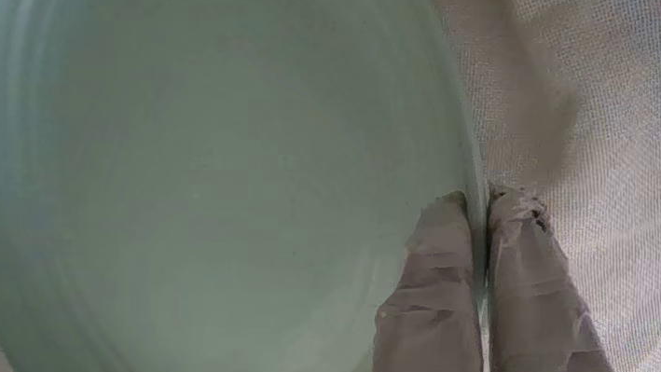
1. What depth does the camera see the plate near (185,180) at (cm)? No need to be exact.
21 cm.
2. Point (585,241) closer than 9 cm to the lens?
No.
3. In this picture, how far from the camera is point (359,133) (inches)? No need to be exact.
7 in.
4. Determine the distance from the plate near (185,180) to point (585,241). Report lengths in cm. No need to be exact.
13 cm.
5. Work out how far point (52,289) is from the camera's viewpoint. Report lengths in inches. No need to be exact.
9 in.
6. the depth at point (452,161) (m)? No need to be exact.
0.14 m.
